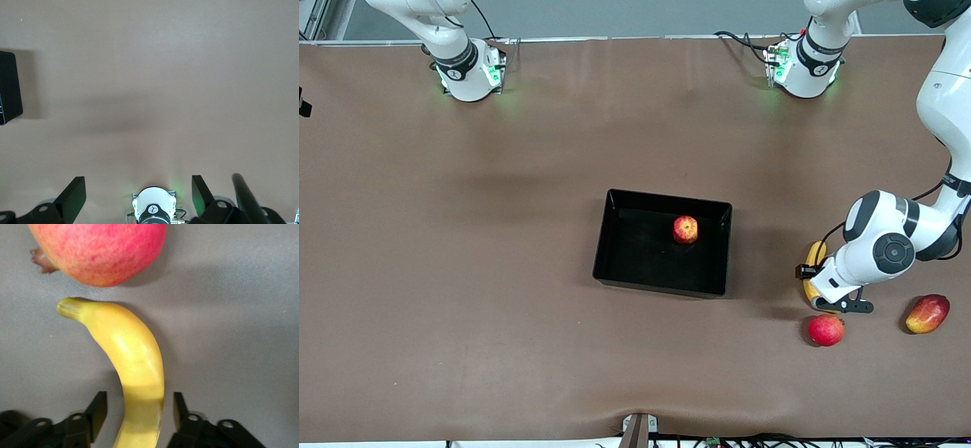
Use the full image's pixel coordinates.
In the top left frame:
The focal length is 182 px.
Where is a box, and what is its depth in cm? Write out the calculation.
Location: (10, 88)
Edges: (11, 52), (11, 119)
Apparent span = 119 - 52 = 67 px
Physical span ≈ 22.6 cm
Depth = focal length × physical span / apparent span = 182 × 22.6 / 67 = 61.4 cm
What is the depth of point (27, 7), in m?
0.58
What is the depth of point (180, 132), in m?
0.70
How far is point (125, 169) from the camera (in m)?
0.75
